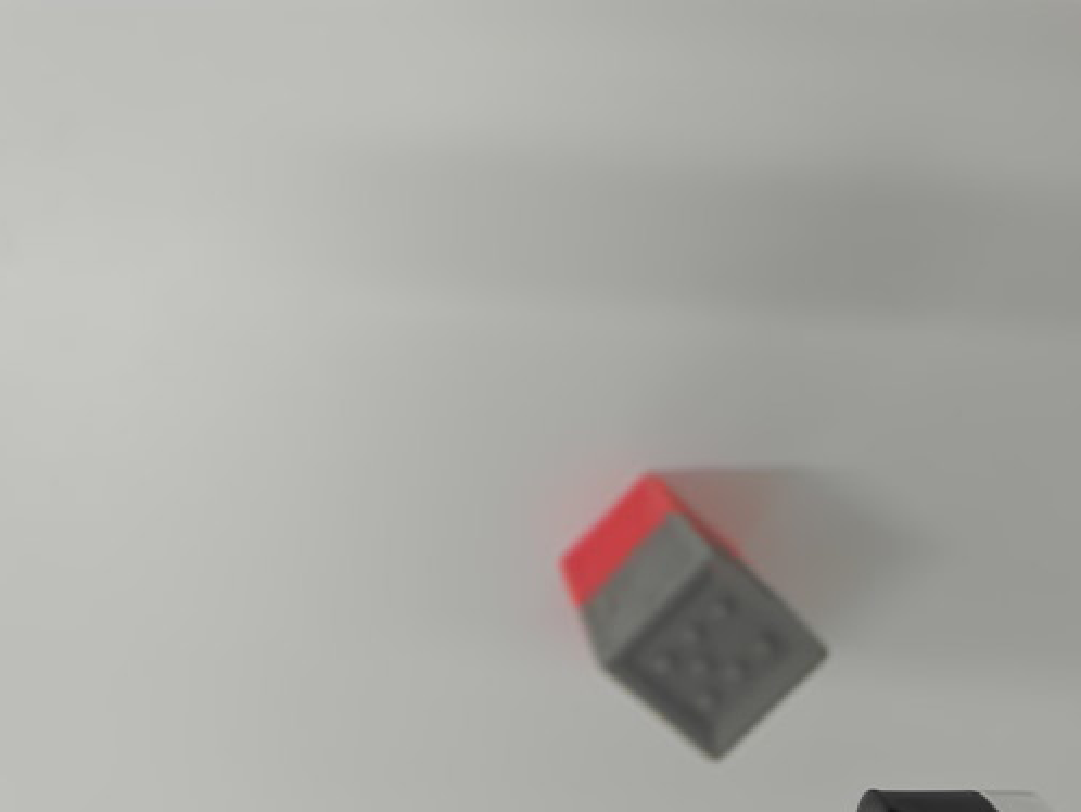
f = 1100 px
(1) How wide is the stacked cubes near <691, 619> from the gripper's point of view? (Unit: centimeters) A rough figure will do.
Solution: approx. 6cm
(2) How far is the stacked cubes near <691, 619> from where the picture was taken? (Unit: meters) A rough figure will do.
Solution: approx. 0.36m
